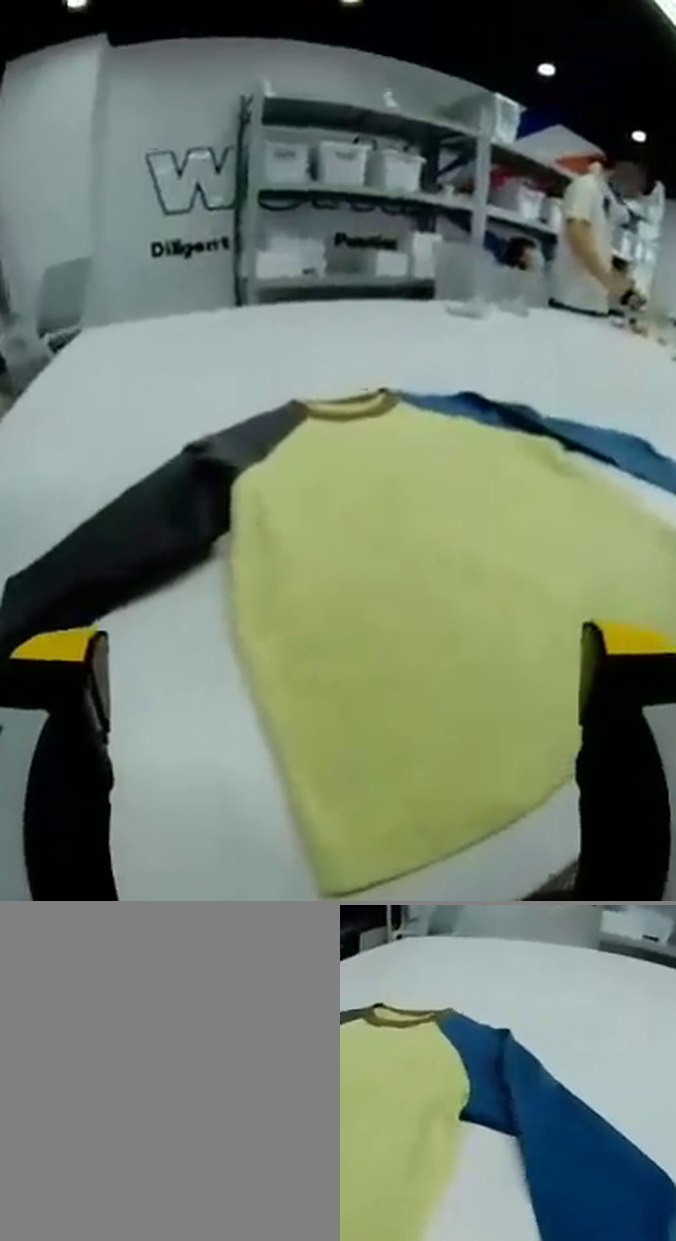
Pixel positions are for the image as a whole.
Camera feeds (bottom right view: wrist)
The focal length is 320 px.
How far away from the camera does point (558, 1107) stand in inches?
10.57

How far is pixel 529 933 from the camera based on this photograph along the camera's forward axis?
2525mm

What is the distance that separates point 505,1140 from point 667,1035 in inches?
12.72

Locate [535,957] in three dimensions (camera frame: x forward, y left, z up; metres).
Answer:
(0.794, -0.074, 0.304)

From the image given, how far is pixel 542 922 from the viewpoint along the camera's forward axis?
2.458m

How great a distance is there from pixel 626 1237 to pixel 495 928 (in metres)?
2.758

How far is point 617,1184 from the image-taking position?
20.3 centimetres

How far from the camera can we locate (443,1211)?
18.4 centimetres

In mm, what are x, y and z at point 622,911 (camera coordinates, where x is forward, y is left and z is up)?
(1885, -768, 1120)

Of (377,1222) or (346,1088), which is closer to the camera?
(377,1222)

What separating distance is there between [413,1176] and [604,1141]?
144 mm

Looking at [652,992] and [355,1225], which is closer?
[355,1225]

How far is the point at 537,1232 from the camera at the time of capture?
0.175 meters

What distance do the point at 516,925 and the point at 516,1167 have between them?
265.9cm

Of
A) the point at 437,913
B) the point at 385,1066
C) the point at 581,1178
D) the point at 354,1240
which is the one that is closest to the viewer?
the point at 354,1240

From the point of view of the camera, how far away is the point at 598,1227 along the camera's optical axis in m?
0.175

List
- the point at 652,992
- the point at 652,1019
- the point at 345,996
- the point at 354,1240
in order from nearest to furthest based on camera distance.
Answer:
the point at 354,1240, the point at 652,1019, the point at 345,996, the point at 652,992

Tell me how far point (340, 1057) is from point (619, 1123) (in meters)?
0.307

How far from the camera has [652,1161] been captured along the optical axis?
8.58 inches

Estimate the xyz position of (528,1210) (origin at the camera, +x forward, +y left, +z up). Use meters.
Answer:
(0.189, -0.014, -0.086)

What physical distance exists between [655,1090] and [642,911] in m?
2.130

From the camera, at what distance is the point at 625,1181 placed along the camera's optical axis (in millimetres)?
205
